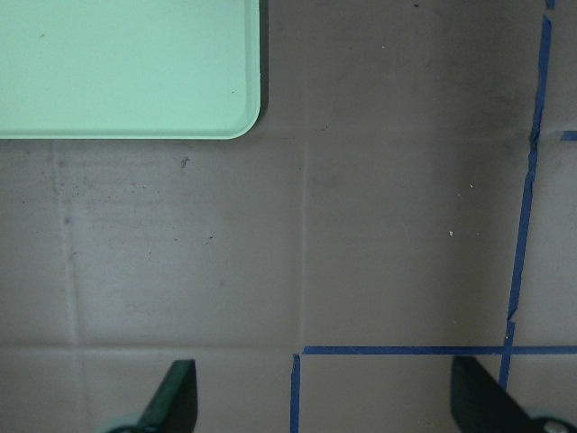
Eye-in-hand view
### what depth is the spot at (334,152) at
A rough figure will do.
Seen from the camera, the spot at (334,152) lies at a depth of 42 cm.

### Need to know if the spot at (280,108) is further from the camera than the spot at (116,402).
no

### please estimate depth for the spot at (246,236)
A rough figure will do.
The spot at (246,236) sits 44 cm from the camera.

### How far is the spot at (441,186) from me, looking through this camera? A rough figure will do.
The distance from the camera to the spot at (441,186) comes out to 43 cm.

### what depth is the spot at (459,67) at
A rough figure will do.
From the lens, the spot at (459,67) is about 40 cm away.

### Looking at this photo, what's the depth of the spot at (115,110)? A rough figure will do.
The distance between the lens and the spot at (115,110) is 41 cm.

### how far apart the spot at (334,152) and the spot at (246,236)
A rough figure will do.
Going straight from the spot at (334,152) to the spot at (246,236) covers 12 cm.

